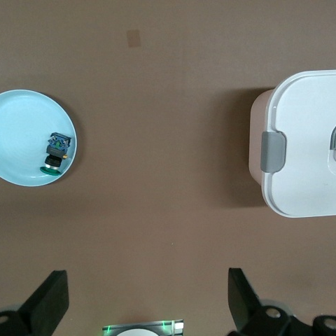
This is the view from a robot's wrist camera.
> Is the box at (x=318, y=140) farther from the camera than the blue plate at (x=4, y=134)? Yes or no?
no
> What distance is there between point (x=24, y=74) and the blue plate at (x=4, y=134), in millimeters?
120 mm
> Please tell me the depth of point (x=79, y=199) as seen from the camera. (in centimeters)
56.9 cm
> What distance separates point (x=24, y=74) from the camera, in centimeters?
49.9 cm
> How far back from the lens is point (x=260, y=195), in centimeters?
60.8 cm
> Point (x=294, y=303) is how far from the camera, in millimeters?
695 mm
